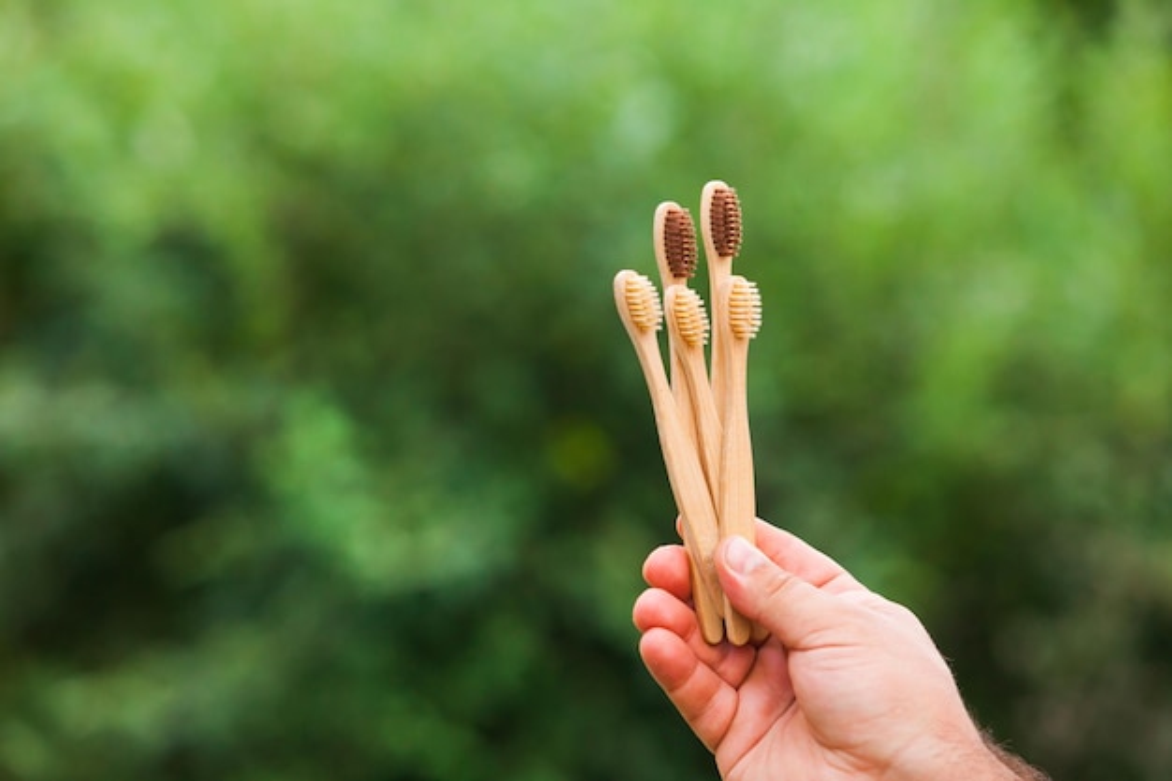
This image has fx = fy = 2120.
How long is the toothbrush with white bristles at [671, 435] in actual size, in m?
0.152 meters
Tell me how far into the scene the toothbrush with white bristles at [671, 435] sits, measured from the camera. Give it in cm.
84.0 centimeters
